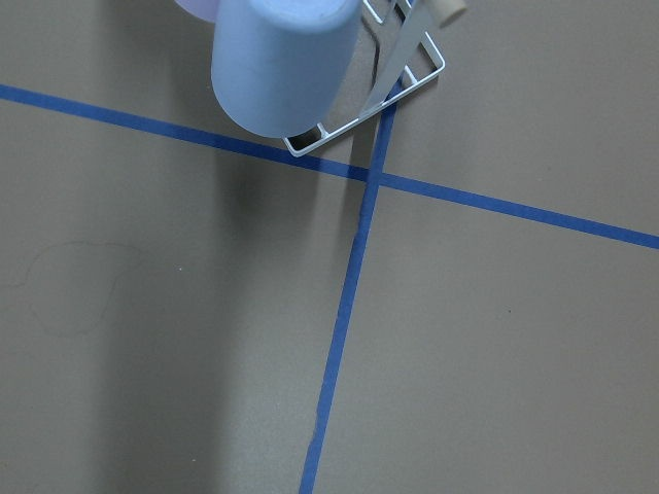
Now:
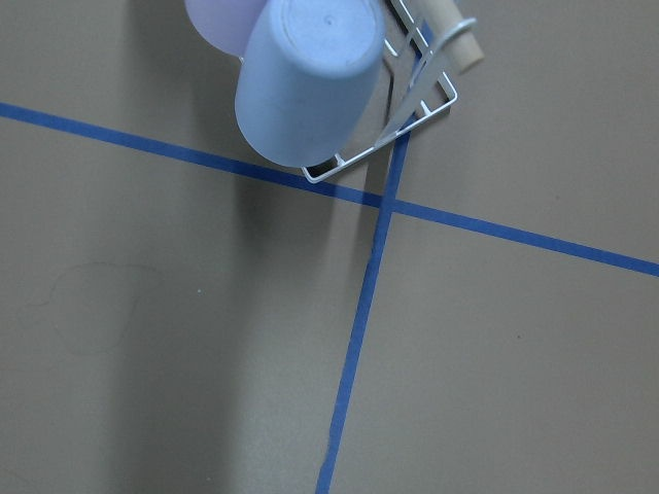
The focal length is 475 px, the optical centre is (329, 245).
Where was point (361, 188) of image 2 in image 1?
[347, 162]
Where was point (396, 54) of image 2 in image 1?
[381, 21]
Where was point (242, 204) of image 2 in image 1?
[224, 179]
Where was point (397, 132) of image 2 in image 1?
[383, 102]
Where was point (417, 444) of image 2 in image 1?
[407, 422]
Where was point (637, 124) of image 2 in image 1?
[631, 91]
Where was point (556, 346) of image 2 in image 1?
[548, 320]
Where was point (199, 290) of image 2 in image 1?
[181, 269]
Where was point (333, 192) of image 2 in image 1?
[317, 166]
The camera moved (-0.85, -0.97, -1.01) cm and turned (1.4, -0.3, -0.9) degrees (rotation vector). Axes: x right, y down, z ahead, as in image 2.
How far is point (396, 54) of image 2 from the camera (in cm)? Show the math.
In image 1: (381, 21)
Lens distortion: small
Without the rotation = (381, 21) rotated by (-1.4, 0.3, 0.9) degrees = (386, 36)
Parallax in y = 36 - 54 = -18 px
Pixels from centre = 36 - 245 = -209 px
Depth = (focal length · move down - pixels from centre · move ahead) / parallax = (475 · (-0.97) - (-209) · (-1.01)) / (-18) = (-460.75 - 211.09) / (-18) = -671.84 / (-18) = 37.3 cm
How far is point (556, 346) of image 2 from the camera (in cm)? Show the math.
In image 1: (548, 320)
Lens distortion: small
Without the rotation = (548, 320) rotated by (-1.4, 0.3, 0.9) degrees = (551, 336)
Parallax in y = 336 - 346 = -10 px
Pixels from centre = 336 - 245 = 91 px
Depth = (focal length · move down - pixels from centre · move ahead) / parallax = (475 · (-0.97) - 91 · (-1.01)) / (-10) = (-460.75 - (-91.91)) / (-10) = -368.84 / (-10) = 36.9 cm
